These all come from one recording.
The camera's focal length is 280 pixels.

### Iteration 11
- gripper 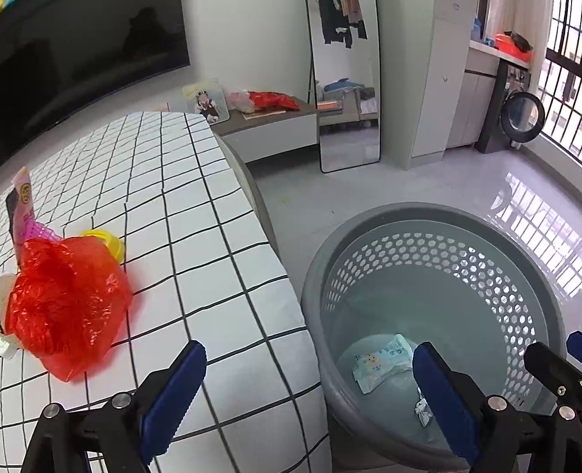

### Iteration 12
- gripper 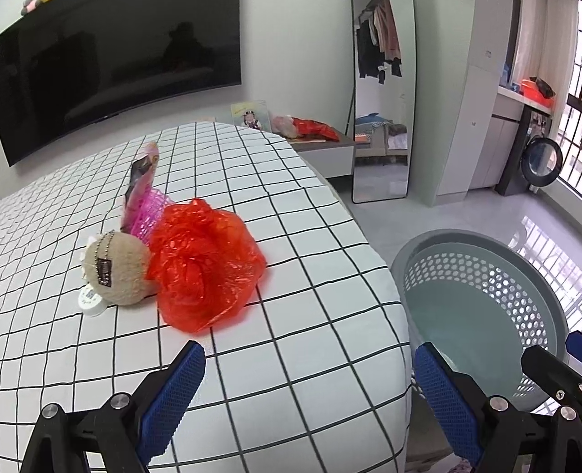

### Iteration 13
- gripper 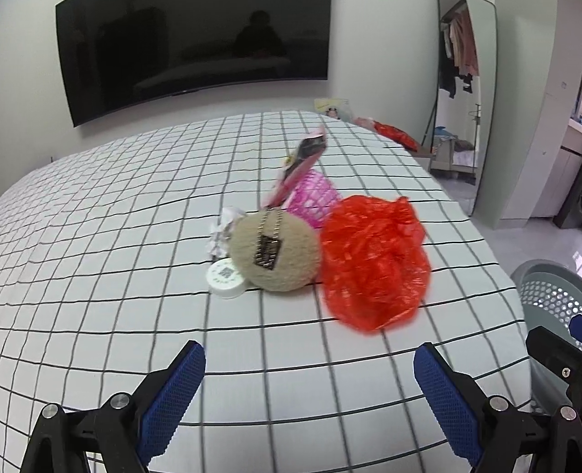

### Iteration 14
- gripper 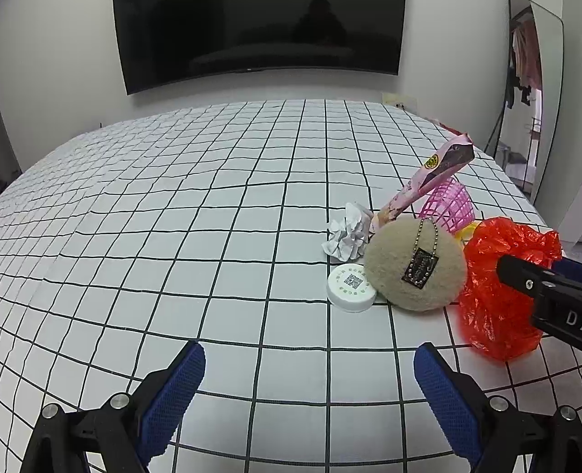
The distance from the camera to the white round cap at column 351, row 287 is 197 mm.
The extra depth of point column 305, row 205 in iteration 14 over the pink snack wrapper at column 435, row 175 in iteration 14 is 92 mm.
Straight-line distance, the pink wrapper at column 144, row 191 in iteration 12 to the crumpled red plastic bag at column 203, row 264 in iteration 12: 122 mm.
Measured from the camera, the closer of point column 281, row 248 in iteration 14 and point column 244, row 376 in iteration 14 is point column 244, row 376 in iteration 14.
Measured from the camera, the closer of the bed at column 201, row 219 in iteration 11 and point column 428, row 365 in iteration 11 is point column 428, row 365 in iteration 11.
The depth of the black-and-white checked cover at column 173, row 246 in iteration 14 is 256 mm.
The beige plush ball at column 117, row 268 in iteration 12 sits 200 mm from the camera.
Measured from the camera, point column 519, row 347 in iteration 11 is 213 mm away.
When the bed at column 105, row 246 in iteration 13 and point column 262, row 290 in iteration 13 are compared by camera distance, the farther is the bed at column 105, row 246 in iteration 13.
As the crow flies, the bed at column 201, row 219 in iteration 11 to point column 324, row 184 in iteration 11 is 1316 mm.
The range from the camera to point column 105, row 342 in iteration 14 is 179 mm.
